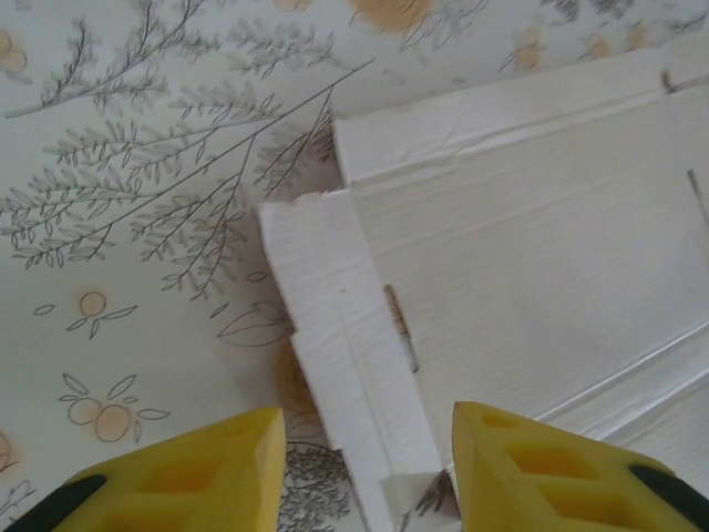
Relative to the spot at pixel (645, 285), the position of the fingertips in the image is lower.
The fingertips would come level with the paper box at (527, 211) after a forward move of 5.1 inches.
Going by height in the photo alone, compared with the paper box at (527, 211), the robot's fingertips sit lower.
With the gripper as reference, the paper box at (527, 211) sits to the right.
